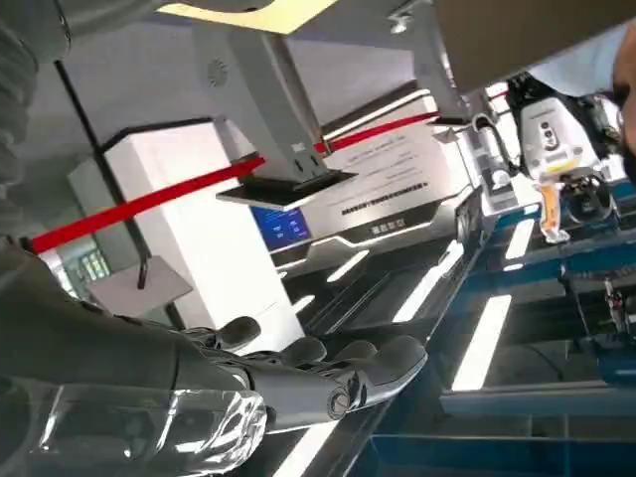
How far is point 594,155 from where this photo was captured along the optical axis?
1.782 metres

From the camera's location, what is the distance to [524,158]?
1.958 meters

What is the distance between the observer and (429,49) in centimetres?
332.2

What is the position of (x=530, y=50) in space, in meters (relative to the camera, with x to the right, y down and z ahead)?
(0.151, -0.134, 0.306)

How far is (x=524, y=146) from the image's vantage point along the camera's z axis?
194.3 centimetres

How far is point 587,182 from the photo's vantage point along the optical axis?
188.2 centimetres

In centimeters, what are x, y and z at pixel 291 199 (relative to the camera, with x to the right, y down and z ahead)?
(-8.6, -12.6, 138.9)

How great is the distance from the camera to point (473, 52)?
0.331 meters

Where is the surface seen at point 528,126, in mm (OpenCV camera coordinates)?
(925, -493, 1903)

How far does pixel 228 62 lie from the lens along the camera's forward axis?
4.420 ft

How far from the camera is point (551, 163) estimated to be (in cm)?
189.2

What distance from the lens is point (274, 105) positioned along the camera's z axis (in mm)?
1460
